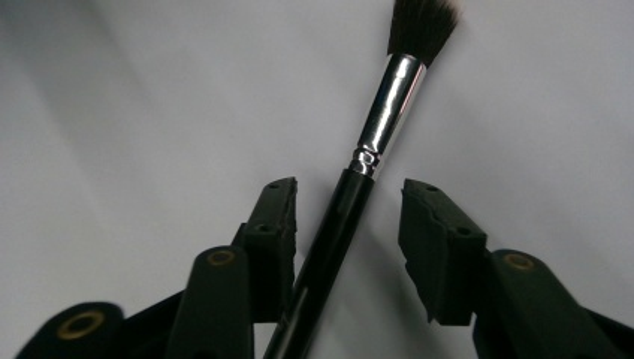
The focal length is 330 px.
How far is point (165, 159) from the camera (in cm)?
13.0
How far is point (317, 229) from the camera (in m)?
0.108
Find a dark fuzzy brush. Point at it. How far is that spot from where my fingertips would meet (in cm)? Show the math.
Where the fingertips would meet: pixel (342, 198), depth ≈ 11.2 cm
Dark fuzzy brush: pixel (423, 18), depth ≈ 11.4 cm
Ahead = object depth - fingertip depth = 11.4 - 11.2 = 0.2 cm
Right of the fingertips ≈ 2.9 cm
Down from the fingertips ≈ -6.3 cm
Straight-line distance = √(ahead² + right² + down²) = √(0.2² + 2.9² + (-6.3)²) = 6.9 cm
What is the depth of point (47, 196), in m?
0.132
